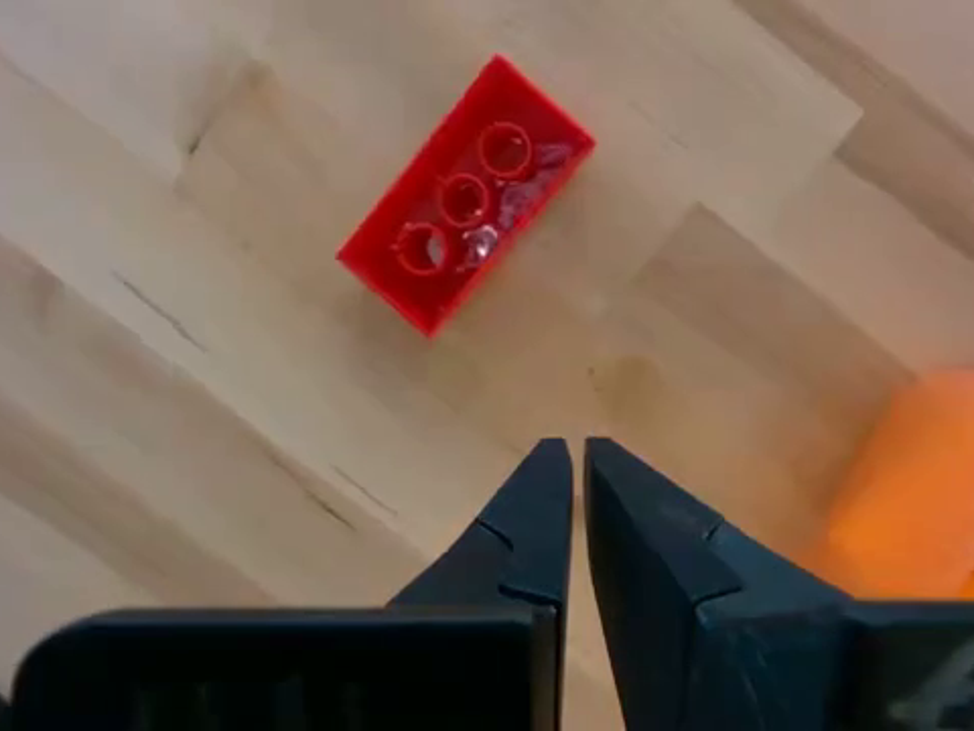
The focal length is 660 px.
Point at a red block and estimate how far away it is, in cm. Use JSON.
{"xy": [504, 151], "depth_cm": 16.6}
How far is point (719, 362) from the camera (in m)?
0.189
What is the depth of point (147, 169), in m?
0.197
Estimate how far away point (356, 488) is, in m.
0.208
